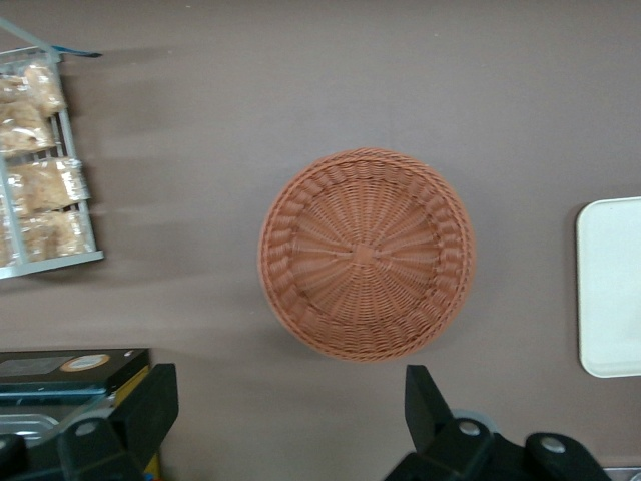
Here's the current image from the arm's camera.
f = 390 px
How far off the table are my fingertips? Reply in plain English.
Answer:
The fingertips are 42.7 cm off the table.
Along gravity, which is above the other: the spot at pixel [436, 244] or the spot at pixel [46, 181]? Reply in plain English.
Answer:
The one that's higher is the spot at pixel [46, 181].
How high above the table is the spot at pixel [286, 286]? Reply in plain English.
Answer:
Measured up from the table, the spot at pixel [286, 286] is at 3.0 cm.
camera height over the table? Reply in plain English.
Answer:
The lens's height over the table is 58.3 cm.
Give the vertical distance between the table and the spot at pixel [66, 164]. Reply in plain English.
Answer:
The spot at pixel [66, 164] is 4.3 cm above the table.
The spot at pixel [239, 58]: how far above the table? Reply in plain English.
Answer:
Measured up from the table, the spot at pixel [239, 58] is at 0.0 cm.
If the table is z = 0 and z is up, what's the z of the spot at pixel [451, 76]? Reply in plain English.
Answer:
Relative to the table, the height of the spot at pixel [451, 76] is 0.0 cm.
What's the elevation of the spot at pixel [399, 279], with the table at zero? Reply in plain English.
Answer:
Measured up from the table, the spot at pixel [399, 279] is at 1.5 cm.
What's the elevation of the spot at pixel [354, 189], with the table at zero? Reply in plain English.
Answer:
Relative to the table, the height of the spot at pixel [354, 189] is 1.6 cm.
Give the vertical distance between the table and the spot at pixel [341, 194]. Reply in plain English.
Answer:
Measured up from the table, the spot at pixel [341, 194] is at 1.6 cm.
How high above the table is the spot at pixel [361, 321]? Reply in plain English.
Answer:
Measured up from the table, the spot at pixel [361, 321] is at 1.7 cm.
